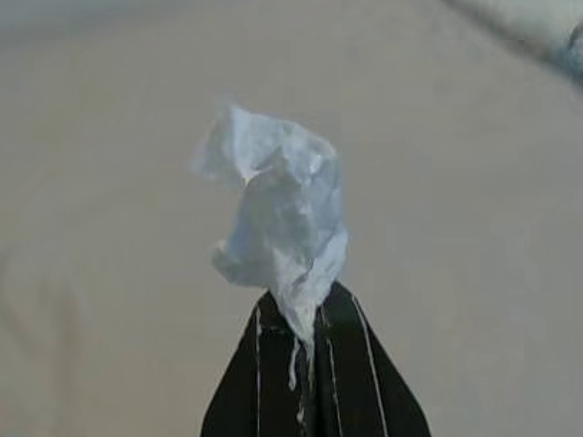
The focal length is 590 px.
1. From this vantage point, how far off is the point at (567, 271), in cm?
From where the picture was taken, the point at (567, 271) is about 45.3 cm away.
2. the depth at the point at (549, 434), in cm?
The distance between the lens and the point at (549, 434) is 36.6 cm.
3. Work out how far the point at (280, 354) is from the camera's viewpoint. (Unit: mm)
In camera coordinates, the point at (280, 354) has a depth of 85 mm.
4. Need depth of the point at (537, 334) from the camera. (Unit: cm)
The depth of the point at (537, 334) is 41.6 cm.
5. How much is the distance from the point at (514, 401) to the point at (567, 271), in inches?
The point at (514, 401) and the point at (567, 271) sit about 4.9 in from each other.
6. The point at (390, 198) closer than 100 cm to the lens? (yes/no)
yes
